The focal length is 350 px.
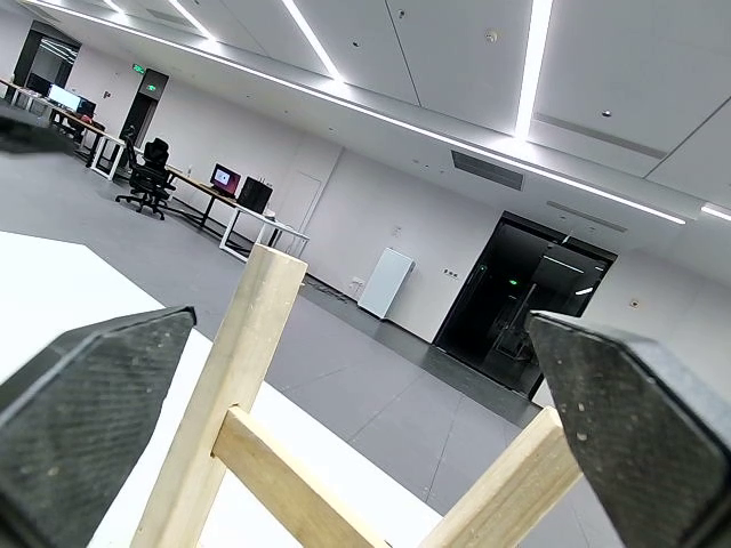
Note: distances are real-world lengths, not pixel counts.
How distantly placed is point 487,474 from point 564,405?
0.091m

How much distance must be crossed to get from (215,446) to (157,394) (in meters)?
0.135

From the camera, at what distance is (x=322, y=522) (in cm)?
16.5

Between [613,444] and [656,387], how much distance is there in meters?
0.016

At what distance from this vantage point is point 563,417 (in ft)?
0.262

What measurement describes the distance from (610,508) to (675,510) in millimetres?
16

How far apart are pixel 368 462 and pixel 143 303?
47.4 cm

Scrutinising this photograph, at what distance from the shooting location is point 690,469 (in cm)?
4.9

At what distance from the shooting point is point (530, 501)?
0.435ft

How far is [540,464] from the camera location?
0.133m

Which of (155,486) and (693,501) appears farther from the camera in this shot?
(155,486)

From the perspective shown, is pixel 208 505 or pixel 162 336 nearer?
pixel 162 336

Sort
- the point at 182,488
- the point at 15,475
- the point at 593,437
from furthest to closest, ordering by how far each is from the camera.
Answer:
1. the point at 182,488
2. the point at 593,437
3. the point at 15,475

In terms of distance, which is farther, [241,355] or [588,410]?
[241,355]

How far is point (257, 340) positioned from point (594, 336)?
0.560 ft

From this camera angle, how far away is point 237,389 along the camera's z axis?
7.80 inches

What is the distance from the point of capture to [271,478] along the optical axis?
7.00 inches

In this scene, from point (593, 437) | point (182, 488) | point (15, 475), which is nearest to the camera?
point (15, 475)

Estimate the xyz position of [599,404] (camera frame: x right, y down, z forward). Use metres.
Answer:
(0.046, 0.021, 0.068)

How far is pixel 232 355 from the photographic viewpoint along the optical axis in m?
0.190

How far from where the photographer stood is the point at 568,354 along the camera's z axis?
7.8cm

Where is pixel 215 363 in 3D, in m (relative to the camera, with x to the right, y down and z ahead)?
(-0.082, 0.038, 0.192)

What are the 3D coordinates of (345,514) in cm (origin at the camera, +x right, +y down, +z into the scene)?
(-0.9, 10.4, 16.5)
